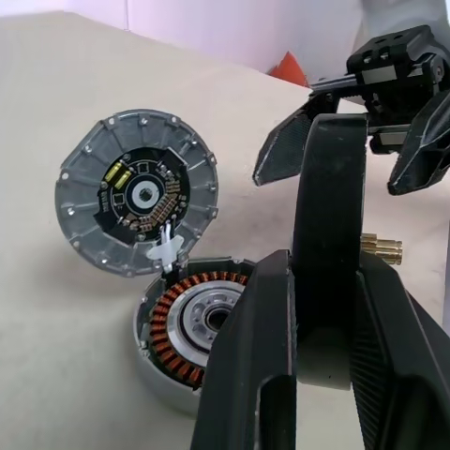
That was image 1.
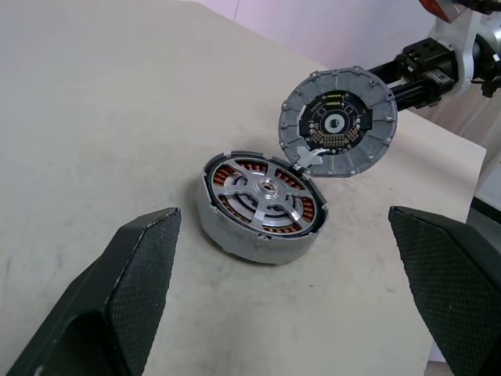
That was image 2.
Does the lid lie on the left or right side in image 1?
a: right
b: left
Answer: b
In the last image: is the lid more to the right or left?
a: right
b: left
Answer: a
